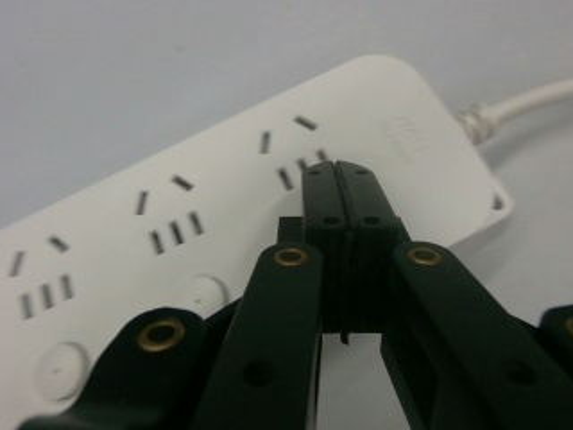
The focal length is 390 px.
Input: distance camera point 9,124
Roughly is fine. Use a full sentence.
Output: The distance between the lens and point 9,124 is 7 in.
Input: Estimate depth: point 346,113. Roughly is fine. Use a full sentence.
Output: Point 346,113 lies at roughly 5 in from the camera.
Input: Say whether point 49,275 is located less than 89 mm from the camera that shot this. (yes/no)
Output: No.
